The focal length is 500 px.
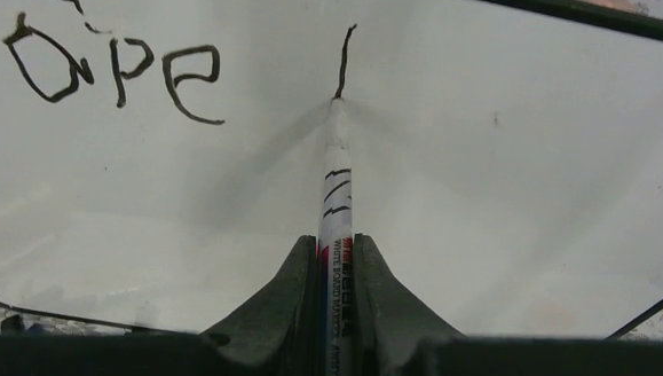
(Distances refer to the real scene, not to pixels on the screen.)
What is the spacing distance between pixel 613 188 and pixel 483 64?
0.086 meters

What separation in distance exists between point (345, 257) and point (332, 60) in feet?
0.266

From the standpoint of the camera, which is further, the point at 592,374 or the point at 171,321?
the point at 171,321

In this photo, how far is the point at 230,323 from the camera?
0.081 m

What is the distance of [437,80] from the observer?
0.173m

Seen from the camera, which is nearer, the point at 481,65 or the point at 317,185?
the point at 481,65

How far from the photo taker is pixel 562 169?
0.651 ft

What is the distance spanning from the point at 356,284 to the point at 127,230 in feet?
0.650

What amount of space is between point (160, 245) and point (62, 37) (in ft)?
0.426

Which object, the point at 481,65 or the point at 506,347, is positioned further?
the point at 481,65

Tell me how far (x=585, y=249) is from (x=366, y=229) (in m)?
0.107

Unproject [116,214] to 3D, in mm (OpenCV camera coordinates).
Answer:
(-110, 14, 253)

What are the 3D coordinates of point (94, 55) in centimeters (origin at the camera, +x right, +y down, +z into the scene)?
(-8.6, -4.8, 17.9)

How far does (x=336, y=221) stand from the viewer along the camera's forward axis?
0.129 meters

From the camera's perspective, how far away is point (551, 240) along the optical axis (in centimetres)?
23.6

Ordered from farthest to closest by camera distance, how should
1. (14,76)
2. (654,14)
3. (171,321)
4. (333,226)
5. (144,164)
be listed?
(654,14), (171,321), (144,164), (14,76), (333,226)

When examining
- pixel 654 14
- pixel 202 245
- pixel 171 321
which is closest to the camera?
pixel 202 245

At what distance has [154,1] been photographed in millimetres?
161

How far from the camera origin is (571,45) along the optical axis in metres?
0.158

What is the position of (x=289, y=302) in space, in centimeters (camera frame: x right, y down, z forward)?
(-0.8, 2.1, 9.0)

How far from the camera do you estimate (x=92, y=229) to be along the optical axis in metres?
0.267

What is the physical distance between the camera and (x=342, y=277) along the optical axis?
0.359ft

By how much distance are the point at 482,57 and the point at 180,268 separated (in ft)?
0.681
